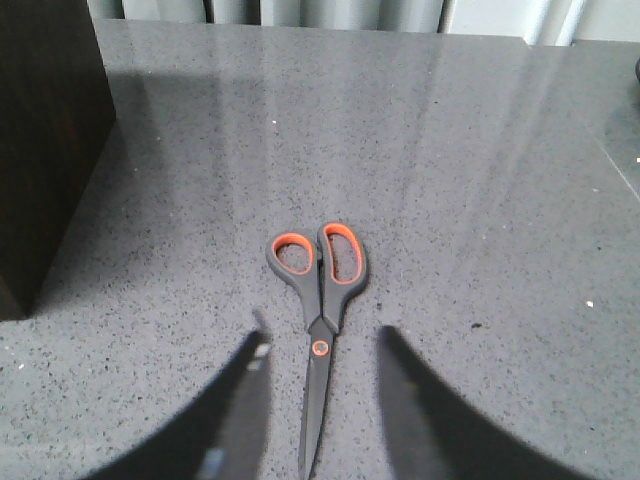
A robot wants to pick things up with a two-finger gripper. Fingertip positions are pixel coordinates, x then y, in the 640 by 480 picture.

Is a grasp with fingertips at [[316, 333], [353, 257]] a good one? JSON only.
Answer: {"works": false, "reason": "too_narrow"}

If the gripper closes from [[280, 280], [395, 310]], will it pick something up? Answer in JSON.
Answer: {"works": false, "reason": "finger_hits_object"}

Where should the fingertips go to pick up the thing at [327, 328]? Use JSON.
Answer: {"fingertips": [[284, 300], [376, 258]]}

